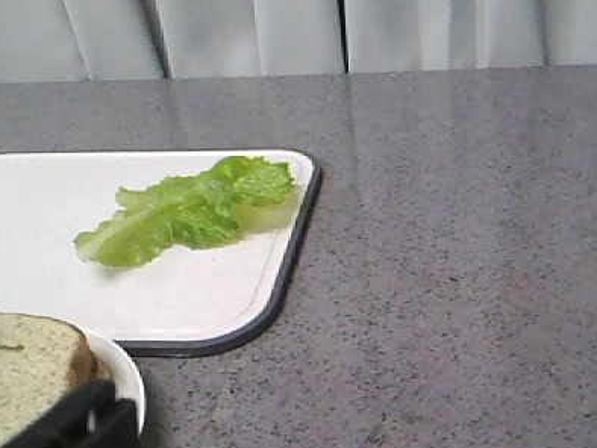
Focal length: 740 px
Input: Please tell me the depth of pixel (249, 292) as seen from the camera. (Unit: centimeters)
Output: 46.1 cm, roughly.
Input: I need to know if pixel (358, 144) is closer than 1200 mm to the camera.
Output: Yes.
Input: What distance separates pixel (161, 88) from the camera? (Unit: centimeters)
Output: The depth is 79.2 cm.
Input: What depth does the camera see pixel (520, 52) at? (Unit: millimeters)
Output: The depth is 736 mm.
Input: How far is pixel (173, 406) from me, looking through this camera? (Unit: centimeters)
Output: It's about 39.6 cm away.
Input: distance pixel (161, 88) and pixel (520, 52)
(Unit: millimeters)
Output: roughly 370 mm
